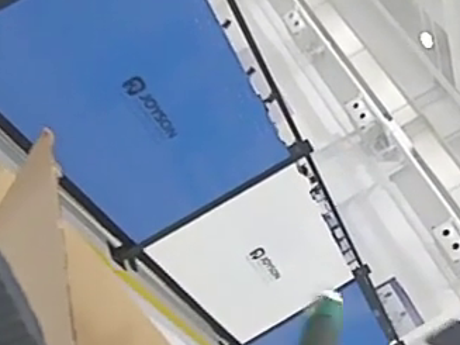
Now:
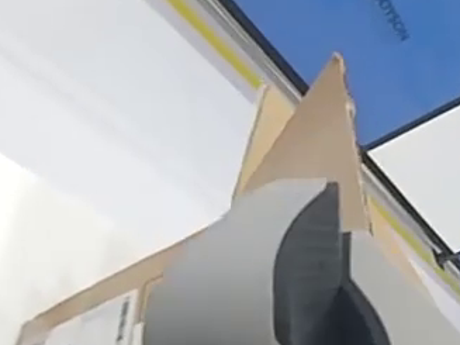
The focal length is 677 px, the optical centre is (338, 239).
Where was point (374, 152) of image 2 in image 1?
[151, 248]
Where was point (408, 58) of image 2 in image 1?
[177, 154]
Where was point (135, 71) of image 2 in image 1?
out of view
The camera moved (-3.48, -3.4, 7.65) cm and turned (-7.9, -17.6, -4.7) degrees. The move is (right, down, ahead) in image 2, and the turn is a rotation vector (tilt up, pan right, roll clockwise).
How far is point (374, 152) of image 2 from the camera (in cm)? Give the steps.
Match in image 1: (151, 248)
Lens distortion: small
Without the rotation = (151, 248) rotated by (7.9, 17.6, 4.7) degrees = (367, 148)
Disparity in x = 367 - 374 = -7 px, too small to triangulate
Depth by eye: about 357.9 cm
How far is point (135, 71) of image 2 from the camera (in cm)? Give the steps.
Match in image 1: out of view, so can't triangulate
Depth by eye: about 206.2 cm
